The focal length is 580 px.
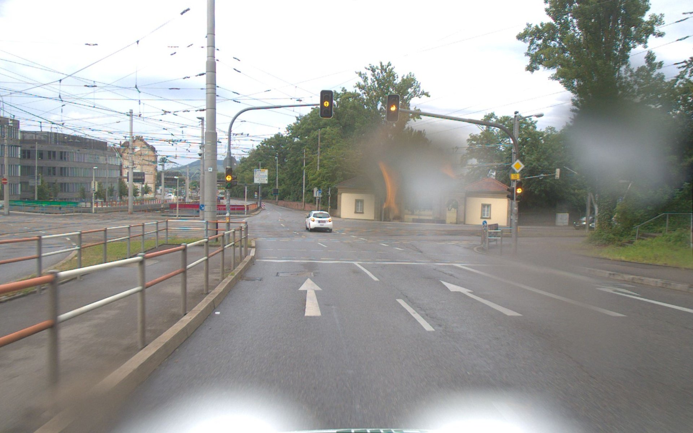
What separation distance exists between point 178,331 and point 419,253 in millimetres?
19377

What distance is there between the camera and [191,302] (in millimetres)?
9722

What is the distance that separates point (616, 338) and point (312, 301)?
5.23m

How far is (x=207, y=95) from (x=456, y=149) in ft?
103

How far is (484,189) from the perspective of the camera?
7227cm

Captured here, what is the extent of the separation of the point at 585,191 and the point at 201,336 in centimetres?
2563

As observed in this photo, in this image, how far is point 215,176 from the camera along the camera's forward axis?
24485 mm

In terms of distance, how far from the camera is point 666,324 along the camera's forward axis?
29.0 feet

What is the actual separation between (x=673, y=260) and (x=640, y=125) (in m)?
13.7

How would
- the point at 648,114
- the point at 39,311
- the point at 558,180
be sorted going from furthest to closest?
the point at 558,180 > the point at 648,114 > the point at 39,311

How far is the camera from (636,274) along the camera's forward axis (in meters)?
16.0

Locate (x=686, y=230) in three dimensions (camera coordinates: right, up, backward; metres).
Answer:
(13.46, -0.66, -23.47)

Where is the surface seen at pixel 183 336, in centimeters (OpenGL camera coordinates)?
(-203, -142, -702)

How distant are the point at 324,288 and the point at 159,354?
22.8ft

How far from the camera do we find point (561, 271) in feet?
60.0

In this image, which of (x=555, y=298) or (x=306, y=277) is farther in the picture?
(x=306, y=277)

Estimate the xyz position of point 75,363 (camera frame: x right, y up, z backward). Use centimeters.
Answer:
(-270, -140, -570)

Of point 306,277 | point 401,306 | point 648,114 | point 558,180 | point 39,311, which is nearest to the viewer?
point 39,311

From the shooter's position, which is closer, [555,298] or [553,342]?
[553,342]

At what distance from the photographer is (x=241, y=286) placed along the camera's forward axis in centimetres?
1259

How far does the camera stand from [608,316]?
948 centimetres

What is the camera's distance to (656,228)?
92.9 feet

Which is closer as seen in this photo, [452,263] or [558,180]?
[452,263]
